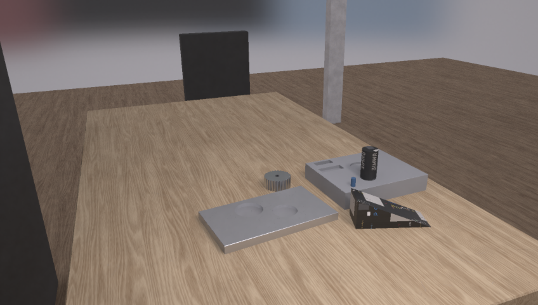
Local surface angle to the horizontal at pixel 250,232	0 degrees
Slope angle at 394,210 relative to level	22 degrees
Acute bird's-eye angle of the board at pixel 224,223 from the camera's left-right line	28 degrees
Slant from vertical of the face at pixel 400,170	90 degrees
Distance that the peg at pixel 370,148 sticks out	5.7 centimeters
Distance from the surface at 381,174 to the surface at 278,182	19.5 centimeters
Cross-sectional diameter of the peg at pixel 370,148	3.0 centimeters
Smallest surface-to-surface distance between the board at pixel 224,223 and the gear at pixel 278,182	1.9 centimeters
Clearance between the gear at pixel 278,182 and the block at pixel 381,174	4.0 centimeters
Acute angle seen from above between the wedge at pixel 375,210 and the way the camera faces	89 degrees
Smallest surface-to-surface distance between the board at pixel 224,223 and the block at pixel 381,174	3.0 centimeters
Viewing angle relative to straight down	69 degrees
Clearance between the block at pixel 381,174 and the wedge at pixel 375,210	1.5 centimeters
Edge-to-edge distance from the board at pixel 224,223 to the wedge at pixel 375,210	2.3 centimeters
